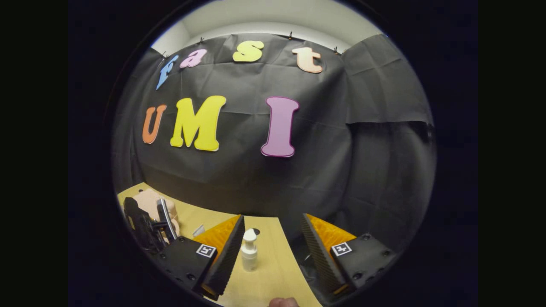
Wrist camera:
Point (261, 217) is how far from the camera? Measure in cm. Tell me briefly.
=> Point (261, 217) has a depth from the camera of 76.7 cm.
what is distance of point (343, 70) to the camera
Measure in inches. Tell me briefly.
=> From where the picture was taken, point (343, 70) is about 27.3 in away.
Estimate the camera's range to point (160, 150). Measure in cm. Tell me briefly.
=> From the lens, point (160, 150) is about 62.7 cm away.
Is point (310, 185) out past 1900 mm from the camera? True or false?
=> false
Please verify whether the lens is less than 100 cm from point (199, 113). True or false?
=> true
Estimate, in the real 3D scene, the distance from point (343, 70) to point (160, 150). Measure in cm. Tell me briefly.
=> Point (160, 150) lies at a distance from point (343, 70) of about 138.2 cm.
